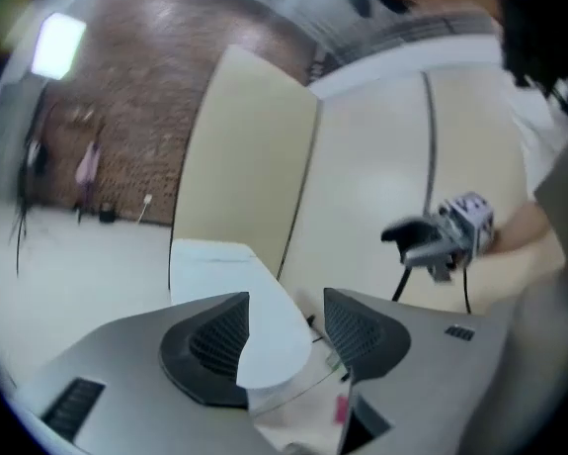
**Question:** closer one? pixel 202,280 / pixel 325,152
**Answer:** For pixel 202,280 versus pixel 325,152, closer to the camera is pixel 202,280.

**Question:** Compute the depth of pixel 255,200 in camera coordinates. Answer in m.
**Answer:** The estimated depth of pixel 255,200 from the camera is 0.998m.

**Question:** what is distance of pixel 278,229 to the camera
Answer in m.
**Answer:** The estimated depth of pixel 278,229 from the camera is 1.173m.

